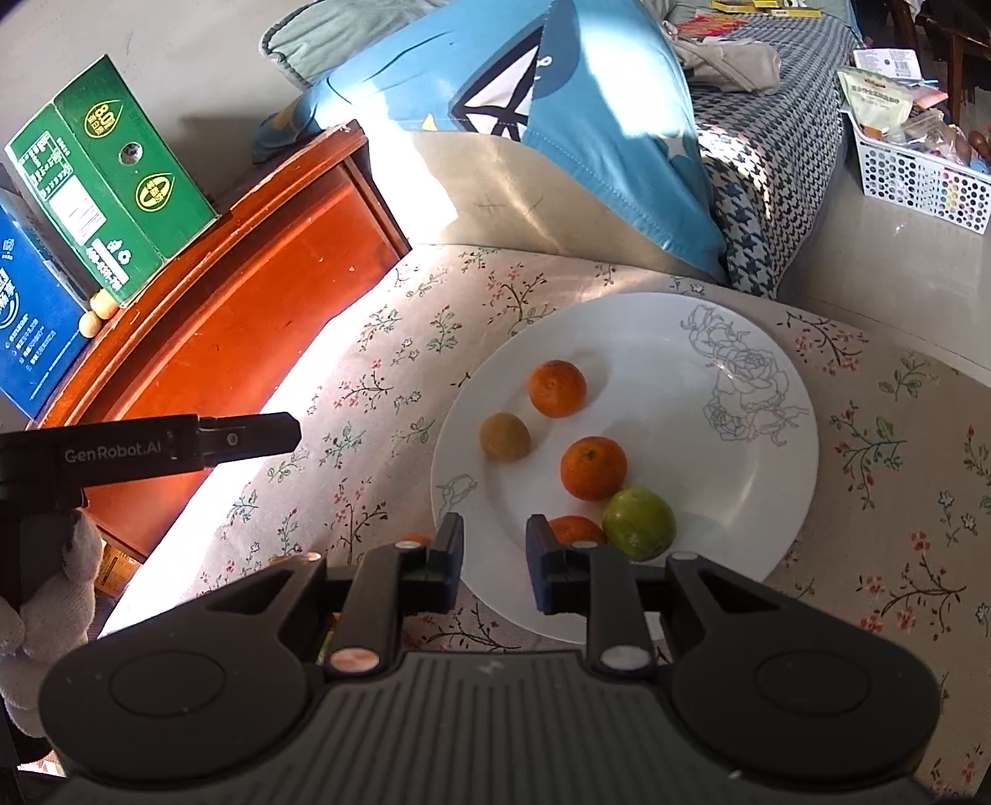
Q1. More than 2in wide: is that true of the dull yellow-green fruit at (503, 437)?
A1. nope

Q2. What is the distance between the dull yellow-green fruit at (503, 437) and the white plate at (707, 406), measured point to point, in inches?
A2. About 4.3in, straight-line.

